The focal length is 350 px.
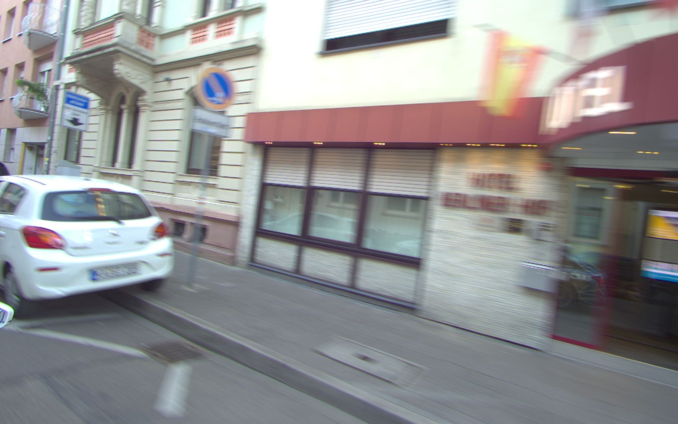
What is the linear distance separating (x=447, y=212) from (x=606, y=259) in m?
1.96

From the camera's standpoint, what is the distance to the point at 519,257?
4656mm

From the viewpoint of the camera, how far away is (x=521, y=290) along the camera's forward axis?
15.1 ft

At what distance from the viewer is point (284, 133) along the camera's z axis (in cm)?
655

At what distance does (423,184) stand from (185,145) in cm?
634

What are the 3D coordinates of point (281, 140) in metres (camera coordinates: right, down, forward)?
(-1.12, -1.48, 6.58)

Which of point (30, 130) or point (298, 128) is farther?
point (30, 130)

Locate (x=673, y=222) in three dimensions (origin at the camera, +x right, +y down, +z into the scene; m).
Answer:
(5.50, 0.01, 5.75)

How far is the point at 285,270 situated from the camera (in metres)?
6.76

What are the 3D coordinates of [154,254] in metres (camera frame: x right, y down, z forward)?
(-2.37, 0.40, 4.44)

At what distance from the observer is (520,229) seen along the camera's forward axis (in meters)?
4.63

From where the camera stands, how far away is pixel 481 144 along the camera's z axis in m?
4.85

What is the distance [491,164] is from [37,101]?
18.0 meters

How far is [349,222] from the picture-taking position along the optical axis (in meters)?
6.63

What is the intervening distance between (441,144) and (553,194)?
5.28 feet

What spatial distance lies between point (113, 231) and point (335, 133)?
3.56 m

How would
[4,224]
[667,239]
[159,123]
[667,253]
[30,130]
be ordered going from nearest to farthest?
1. [4,224]
2. [667,253]
3. [667,239]
4. [159,123]
5. [30,130]

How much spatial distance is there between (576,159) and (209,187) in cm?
696

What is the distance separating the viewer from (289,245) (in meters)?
6.81

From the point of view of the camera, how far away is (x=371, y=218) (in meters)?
6.39

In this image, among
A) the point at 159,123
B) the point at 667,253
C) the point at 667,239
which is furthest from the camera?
the point at 159,123

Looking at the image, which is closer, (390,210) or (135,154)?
(390,210)

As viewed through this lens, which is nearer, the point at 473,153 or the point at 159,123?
the point at 473,153
